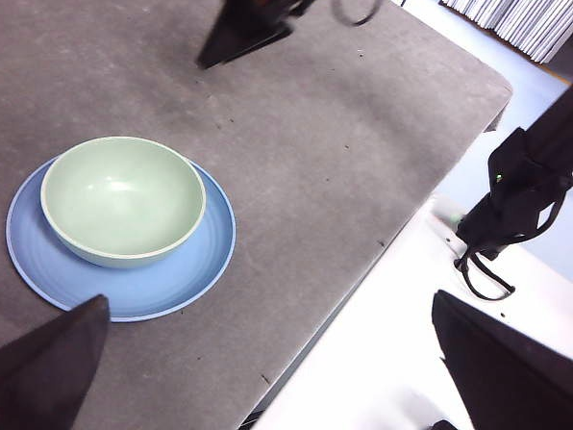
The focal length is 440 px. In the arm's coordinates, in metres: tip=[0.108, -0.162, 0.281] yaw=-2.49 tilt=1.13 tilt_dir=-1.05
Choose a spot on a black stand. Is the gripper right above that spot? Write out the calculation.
Black stand: at (514, 199)
Where the gripper would land: below the image
Offset right in the image ≈ 0.317 m
Offset up in the image ≈ 0.265 m
Image right, in the arm's axes = (cos(yaw), sin(yaw)) = (cos(-2.49), sin(-2.49)) = (-0.795, -0.606)
Image up, in the arm's axes = (-sin(yaw), cos(yaw)) = (0.606, -0.795)
Move = offset right × image right + offset up × image up = 0.317 × (-0.795, -0.606) + 0.265 × (0.606, -0.795) = (-0.091, -0.403) m
Target = tip + move = (0.108, -0.162) + (-0.091, -0.403) = (0.017, -0.565) m
Length of the move = √((-0.091)² + (-0.403)²) = 0.413 m
Lined up (within 0.02 m)? 0.413 ≥ 0.02, so no
